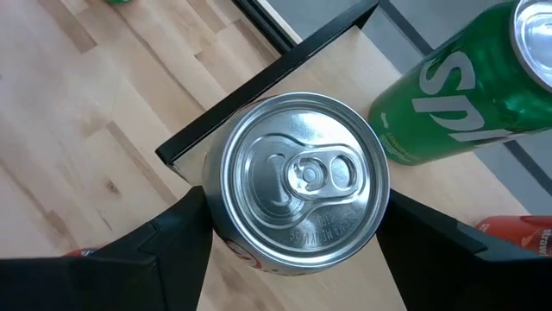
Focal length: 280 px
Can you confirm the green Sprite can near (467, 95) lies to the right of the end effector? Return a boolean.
true
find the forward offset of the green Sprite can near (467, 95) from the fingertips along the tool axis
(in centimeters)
3.7 centimeters
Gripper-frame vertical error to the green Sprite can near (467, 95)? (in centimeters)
up: 3.5 centimeters
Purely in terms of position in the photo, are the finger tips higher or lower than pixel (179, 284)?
higher
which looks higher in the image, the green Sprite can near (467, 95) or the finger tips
the green Sprite can near (467, 95)
